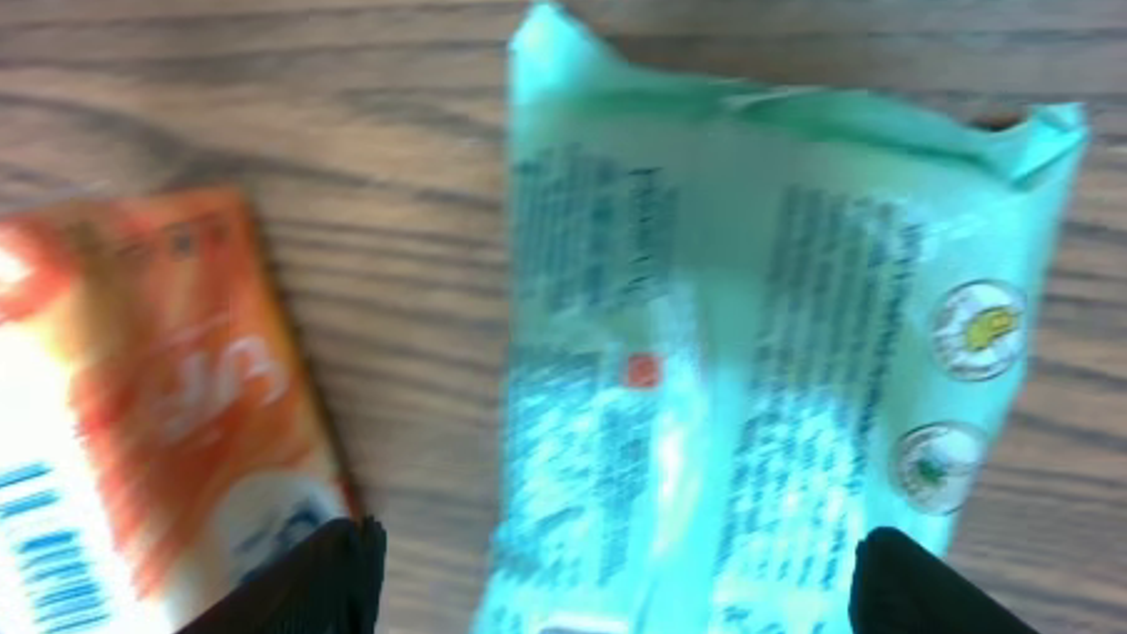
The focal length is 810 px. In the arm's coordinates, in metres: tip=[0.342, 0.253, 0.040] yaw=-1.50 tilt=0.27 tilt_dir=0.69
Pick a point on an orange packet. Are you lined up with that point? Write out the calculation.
Orange packet: at (76, 348)
Spot straight below the gripper: (649, 467)
Error right in the picture ≈ -0.075 m
Error up in the picture ≈ 0.021 m
Picture right, in the arm's axes = (cos(yaw), sin(yaw)) = (cos(-1.50), sin(-1.50)) = (0.071, -0.997)
Picture up, in the arm's axes = (-sin(yaw), cos(yaw)) = (0.997, 0.071)
Move = error right × picture right + error up × picture up = -0.075 × (0.071, -0.997) + 0.021 × (0.997, 0.071) = (0.016, 0.076) m
Target = tip + move = (0.342, 0.253) + (0.016, 0.076) = (0.358, 0.329) m
Length of the move = √(0.016² + 0.076²) = 0.078 m
Lined up (within 0.02 m)? 0.078 ≥ 0.02, so no
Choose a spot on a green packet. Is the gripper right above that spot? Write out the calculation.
Green packet: at (786, 238)
Spot straight below the gripper: (649, 467)
Error right in the picture ≈ 0.018 m
Error up in the picture ≈ 0.036 m
Picture right, in the arm's axes = (cos(yaw), sin(yaw)) = (cos(-1.50), sin(-1.50)) = (0.071, -0.997)
Picture up, in the arm's axes = (-sin(yaw), cos(yaw)) = (0.997, 0.071)
Move = error right × picture right + error up × picture up = 0.018 × (0.071, -0.997) + 0.036 × (0.997, 0.071) = (0.037, -0.015) m
Target = tip + move = (0.342, 0.253) + (0.037, -0.015) = (0.379, 0.238) m
Length of the move = √(0.037² + (-0.015)²) = 0.040 m
Lined up (within 0.02 m)? 0.040 ≥ 0.02, so no
